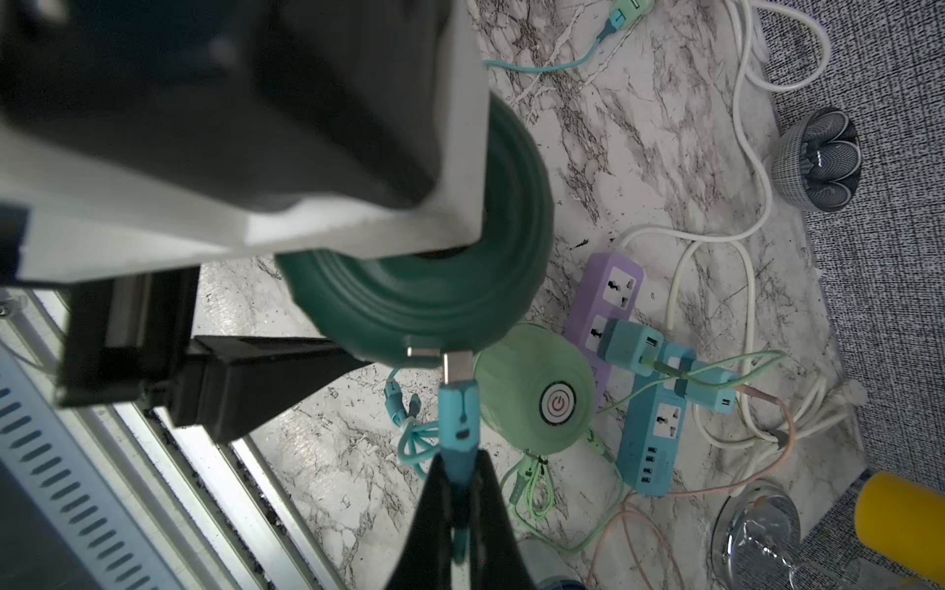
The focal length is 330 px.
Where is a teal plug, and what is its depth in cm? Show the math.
Location: (631, 342)
Edge pixels: (622, 368), (638, 323)
Size in pixels = sqrt((638 - 622)^2 + (368 - 323)^2) = 48 px
Actual size ≈ 4.1 cm
Depth = focal length * actual size / size in pixels = 330 * 4.1 / 48 = 28.2 cm
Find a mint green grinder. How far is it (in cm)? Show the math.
Location: (533, 369)
Edge pixels: (489, 427), (582, 354)
Size in pixels = sqrt((582 - 489)^2 + (427 - 354)^2) = 118 px
Actual size ≈ 8.3 cm
Depth = focal length * actual size / size in pixels = 330 * 8.3 / 118 = 23.2 cm
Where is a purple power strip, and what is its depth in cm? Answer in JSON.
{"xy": [612, 279], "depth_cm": 34.2}
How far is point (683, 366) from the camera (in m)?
0.366
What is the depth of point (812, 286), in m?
0.488
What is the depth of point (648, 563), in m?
0.409
